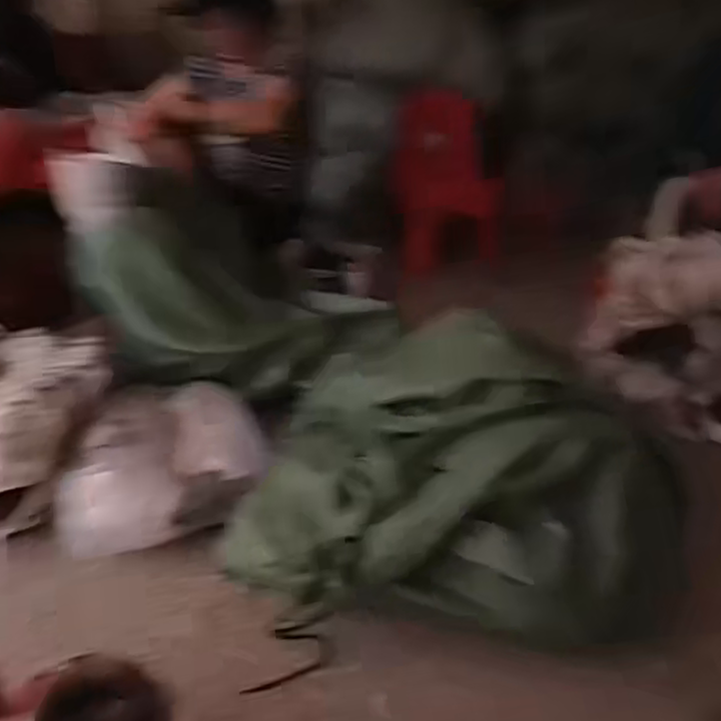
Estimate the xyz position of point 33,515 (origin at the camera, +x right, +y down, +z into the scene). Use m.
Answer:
(-0.544, 0.258, 1.215)

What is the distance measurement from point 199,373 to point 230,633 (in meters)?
0.657

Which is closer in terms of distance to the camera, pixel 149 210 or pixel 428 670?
pixel 428 670

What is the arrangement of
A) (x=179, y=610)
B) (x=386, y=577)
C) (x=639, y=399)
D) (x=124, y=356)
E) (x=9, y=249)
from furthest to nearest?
(x=9, y=249), (x=639, y=399), (x=124, y=356), (x=179, y=610), (x=386, y=577)

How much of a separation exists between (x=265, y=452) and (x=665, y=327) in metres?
0.985

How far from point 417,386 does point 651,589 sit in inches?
17.96

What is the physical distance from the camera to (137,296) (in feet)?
5.305

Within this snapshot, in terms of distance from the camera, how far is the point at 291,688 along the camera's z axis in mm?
1024

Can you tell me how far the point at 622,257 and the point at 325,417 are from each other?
0.849 meters

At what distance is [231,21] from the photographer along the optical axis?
1894 mm

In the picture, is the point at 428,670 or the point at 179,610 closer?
the point at 428,670

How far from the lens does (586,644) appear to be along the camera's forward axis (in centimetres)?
104.8

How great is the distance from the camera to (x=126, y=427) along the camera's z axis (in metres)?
1.346

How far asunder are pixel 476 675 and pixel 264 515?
15.22 inches

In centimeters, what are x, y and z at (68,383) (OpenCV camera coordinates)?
(-51.0, 4.1, 127.6)

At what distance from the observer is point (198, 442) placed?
127.1cm

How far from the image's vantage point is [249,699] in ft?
3.267

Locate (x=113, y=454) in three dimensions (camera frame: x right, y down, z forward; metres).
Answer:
(-0.441, 0.168, 1.304)

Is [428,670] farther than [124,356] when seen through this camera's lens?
No

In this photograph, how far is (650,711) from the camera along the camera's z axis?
0.986 meters

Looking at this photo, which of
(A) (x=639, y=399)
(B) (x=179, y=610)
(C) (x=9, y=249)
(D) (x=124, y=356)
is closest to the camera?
(B) (x=179, y=610)

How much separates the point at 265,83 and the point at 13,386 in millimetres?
973

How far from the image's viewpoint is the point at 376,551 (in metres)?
1.029
